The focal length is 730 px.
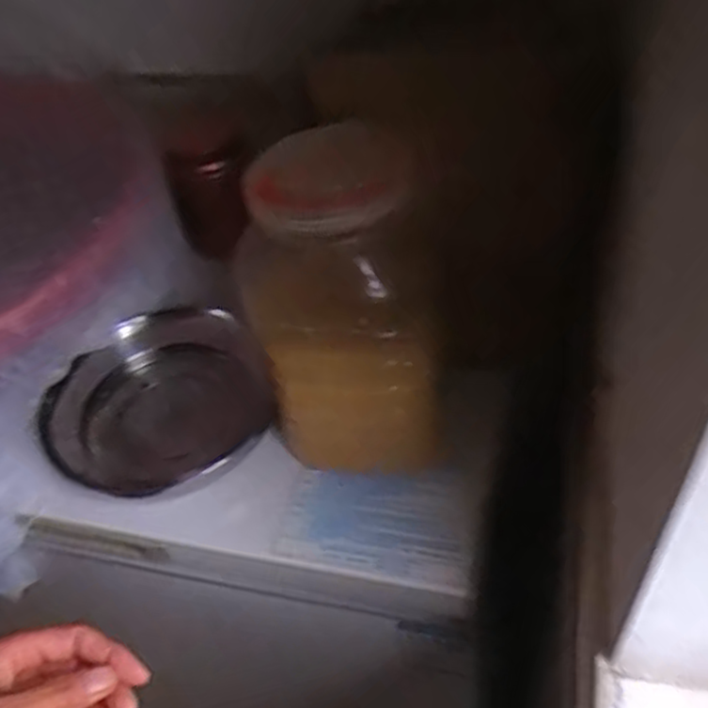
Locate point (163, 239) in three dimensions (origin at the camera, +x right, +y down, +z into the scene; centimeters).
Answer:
(-21.1, -12.7, 82.3)

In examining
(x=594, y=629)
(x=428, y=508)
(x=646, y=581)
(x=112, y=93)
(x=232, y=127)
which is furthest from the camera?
(x=112, y=93)

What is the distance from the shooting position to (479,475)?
0.70 metres

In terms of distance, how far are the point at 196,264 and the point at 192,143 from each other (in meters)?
0.14

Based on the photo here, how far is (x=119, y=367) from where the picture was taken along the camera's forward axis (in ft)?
2.60

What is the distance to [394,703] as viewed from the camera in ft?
3.54

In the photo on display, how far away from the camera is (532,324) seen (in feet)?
2.29

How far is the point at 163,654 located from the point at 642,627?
34.72 inches

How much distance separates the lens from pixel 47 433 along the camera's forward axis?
72.8cm

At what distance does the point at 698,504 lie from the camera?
28.1 centimetres

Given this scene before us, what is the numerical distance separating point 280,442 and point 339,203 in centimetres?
28.0

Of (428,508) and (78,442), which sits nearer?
(428,508)

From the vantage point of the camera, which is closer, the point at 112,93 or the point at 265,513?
the point at 265,513

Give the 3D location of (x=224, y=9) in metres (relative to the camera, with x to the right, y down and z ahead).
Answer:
(-0.190, -0.506, 1.101)

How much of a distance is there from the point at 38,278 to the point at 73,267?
0.03 metres

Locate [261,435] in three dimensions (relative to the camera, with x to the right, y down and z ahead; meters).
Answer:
(-0.087, 0.078, 0.698)

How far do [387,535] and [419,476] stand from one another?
2.58 inches

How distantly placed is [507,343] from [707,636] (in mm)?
372

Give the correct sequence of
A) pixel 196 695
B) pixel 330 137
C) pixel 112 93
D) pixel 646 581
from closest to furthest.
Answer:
pixel 646 581 < pixel 330 137 < pixel 112 93 < pixel 196 695

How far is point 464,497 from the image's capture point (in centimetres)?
68.5

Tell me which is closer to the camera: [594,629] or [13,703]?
[13,703]

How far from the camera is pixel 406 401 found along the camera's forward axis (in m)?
0.60

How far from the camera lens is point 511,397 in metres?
0.70
